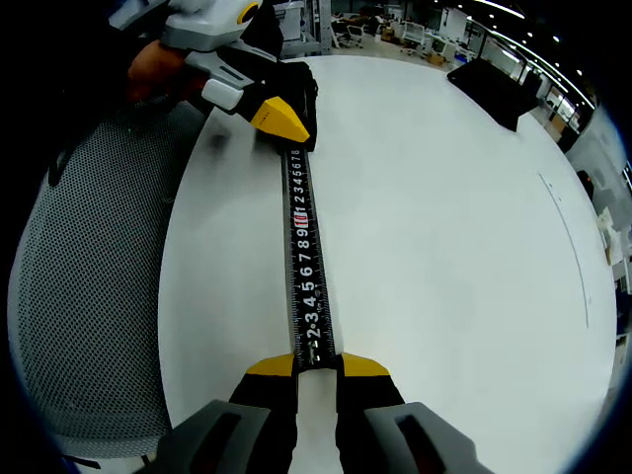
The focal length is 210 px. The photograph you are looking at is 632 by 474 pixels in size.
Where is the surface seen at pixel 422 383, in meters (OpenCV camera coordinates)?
(0.074, 0.095, 0.114)

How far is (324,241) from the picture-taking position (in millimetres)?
156

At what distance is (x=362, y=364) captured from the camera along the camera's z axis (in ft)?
0.296

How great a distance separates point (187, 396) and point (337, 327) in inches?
5.32

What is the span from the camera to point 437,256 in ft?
0.489

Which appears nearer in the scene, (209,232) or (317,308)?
(317,308)

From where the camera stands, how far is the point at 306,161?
0.578ft

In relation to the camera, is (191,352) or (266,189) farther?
(266,189)

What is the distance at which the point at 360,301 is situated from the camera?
139 millimetres

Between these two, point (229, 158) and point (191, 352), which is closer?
point (191, 352)

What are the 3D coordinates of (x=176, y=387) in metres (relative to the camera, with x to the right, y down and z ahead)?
(-0.116, 0.112, 0.113)

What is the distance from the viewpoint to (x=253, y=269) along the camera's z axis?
0.492 feet

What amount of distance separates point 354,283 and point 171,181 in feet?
0.783

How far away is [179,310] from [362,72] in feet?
1.502

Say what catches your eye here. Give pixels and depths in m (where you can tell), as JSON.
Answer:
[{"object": "case", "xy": [294, 88], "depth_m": 0.151}, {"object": "grey mesh chair", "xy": [90, 297]}, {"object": "blade", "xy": [304, 257], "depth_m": 0.135}]

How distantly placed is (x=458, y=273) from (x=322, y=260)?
0.113 m

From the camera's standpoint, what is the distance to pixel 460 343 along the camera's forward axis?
0.403 ft

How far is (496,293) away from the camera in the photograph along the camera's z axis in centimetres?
13.4
